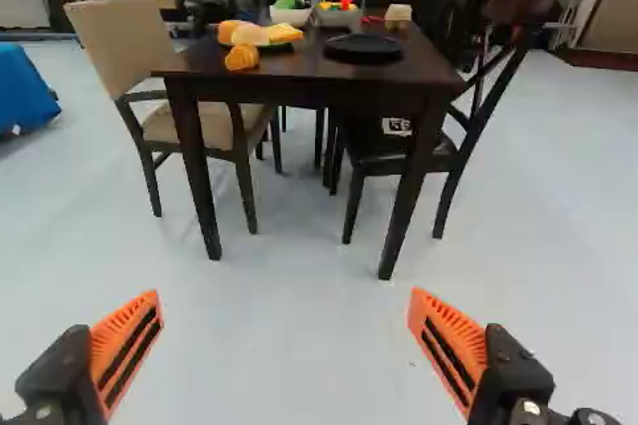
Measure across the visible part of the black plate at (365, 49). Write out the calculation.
Real size ≈ 23.5 cm
Opposite edges: (323, 49), (403, 49)
Apparent size = 403 - 323 = 80 px
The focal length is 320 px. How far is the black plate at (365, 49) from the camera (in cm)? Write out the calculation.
Distance = focal length · real size / apparent size = 320 · 23.5 / 80 = 94.0 cm
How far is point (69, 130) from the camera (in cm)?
223.7
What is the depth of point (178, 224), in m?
1.474
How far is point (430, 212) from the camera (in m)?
1.532
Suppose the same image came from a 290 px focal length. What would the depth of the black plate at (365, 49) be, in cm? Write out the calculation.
Distance = focal length · real size / apparent size = 290 · 23.5 / 80 = 85.2 cm
